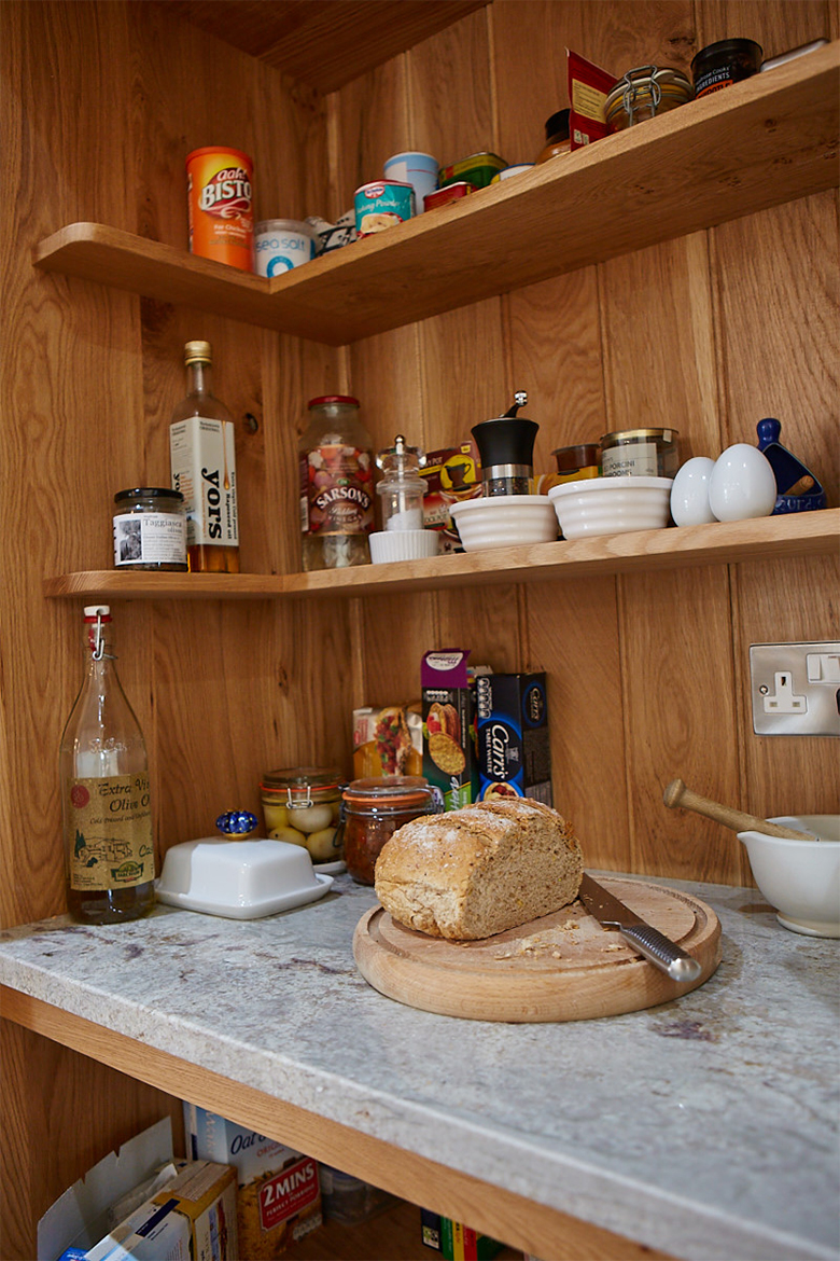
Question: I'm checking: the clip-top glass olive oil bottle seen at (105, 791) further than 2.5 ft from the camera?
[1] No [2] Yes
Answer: [2] Yes

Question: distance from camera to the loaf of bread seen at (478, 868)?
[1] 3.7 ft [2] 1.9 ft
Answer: [1] 3.7 ft

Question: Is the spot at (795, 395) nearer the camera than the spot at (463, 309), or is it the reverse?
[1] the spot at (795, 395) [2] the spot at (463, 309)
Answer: [1] the spot at (795, 395)

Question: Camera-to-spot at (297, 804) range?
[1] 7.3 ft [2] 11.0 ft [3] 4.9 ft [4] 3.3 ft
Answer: [3] 4.9 ft

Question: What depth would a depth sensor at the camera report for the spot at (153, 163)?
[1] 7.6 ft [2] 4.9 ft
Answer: [2] 4.9 ft

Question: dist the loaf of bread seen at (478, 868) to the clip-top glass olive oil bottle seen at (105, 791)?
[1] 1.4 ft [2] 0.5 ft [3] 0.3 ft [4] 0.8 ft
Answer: [1] 1.4 ft

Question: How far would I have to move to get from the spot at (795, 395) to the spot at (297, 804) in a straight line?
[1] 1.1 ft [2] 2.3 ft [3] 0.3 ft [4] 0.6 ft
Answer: [2] 2.3 ft

